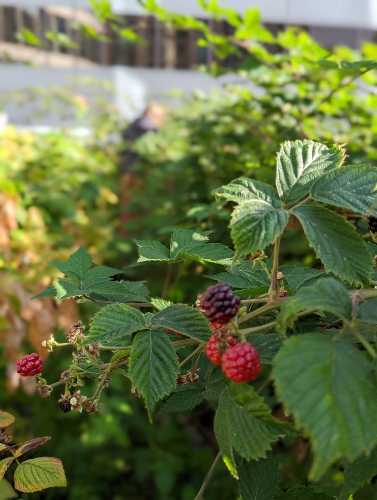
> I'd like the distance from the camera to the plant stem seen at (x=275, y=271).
About 16.0 in
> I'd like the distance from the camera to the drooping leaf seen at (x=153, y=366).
About 16.0 in
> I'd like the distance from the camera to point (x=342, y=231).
About 16.0 in
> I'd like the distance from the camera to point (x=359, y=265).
About 15.6 in
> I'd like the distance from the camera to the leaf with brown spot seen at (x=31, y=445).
About 18.2 in
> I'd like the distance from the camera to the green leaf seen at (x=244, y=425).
About 15.5 in
